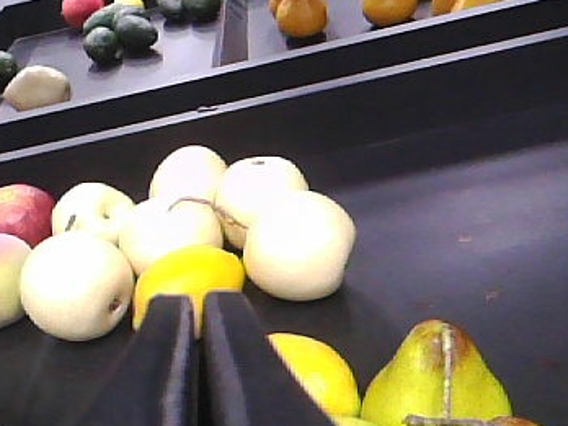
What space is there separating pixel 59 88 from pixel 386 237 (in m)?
0.572

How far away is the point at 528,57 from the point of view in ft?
2.657

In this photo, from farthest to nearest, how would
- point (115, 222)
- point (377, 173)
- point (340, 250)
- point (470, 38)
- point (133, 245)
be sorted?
point (470, 38) > point (377, 173) > point (115, 222) > point (133, 245) > point (340, 250)

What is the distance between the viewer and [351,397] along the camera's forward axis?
463 millimetres

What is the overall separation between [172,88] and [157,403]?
32.74 inches

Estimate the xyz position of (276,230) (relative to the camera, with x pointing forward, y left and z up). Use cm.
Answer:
(58.8, 0.6, -1.3)

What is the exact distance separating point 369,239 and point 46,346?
274 millimetres

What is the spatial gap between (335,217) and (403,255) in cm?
8.4

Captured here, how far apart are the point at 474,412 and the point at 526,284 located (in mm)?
191

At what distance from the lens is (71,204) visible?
26.88 inches

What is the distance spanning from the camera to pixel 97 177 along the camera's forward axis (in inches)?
32.29

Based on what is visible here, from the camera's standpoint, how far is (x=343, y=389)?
1.517 ft

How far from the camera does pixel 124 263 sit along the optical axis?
62.0 cm

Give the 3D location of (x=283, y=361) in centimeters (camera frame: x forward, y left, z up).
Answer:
(9.6, 0.0, -1.7)

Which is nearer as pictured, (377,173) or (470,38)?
(377,173)

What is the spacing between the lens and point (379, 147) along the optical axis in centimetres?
82.7

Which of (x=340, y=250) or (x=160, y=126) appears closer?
(x=340, y=250)

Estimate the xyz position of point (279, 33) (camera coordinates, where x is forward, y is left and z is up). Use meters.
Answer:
(1.230, 0.006, 0.276)

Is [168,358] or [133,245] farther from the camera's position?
[133,245]

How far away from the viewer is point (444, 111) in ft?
2.718

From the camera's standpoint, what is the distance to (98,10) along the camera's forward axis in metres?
1.390

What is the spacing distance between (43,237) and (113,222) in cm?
8.5

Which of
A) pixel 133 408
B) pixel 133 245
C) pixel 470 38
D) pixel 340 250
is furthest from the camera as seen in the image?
pixel 470 38
